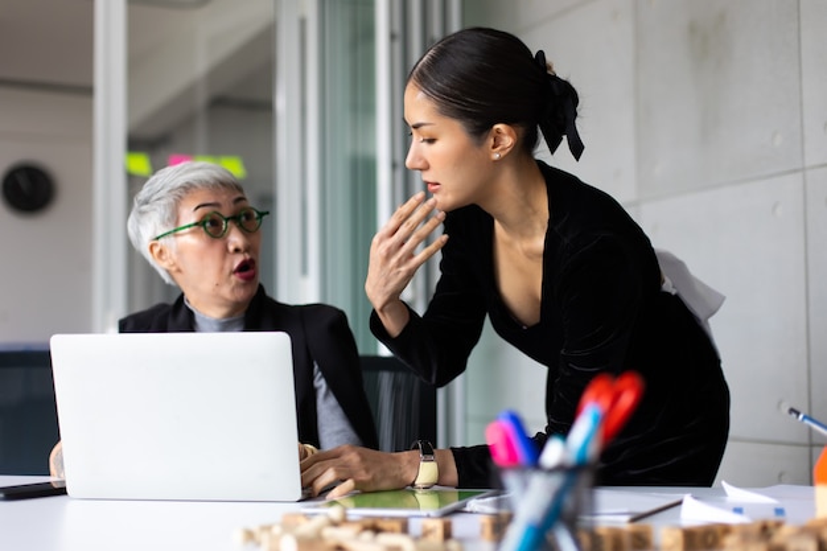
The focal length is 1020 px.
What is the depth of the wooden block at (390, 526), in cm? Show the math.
Edge pixels: (377, 524), (408, 526)
True span: about 3.5 cm
Apparent span = sqrt((408 - 377)^2 + (526 - 524)^2) = 31 px
Distance = focal length * true span / apparent span = 1020 * 3.5 / 31 = 115.2 cm
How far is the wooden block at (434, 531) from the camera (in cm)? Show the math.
Edge pixels: (421, 529), (452, 529)
True span: about 3.5 cm
Apparent span = 452 - 421 = 31 px
Distance = focal length * true span / apparent span = 1020 * 3.5 / 31 = 115.2 cm
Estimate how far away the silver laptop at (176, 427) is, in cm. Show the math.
Edge pixels: (57, 416), (296, 416)
True span: about 36.3 cm
Apparent span = 296 - 57 = 239 px
Distance = focal length * true span / apparent span = 1020 * 36.3 / 239 = 154.9 cm
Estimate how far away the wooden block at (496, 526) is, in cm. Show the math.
Edge pixels: (480, 520), (509, 520)
True span: about 2.7 cm
Apparent span = 509 - 480 = 29 px
Distance = focal length * true span / apparent span = 1020 * 2.7 / 29 = 95.0 cm
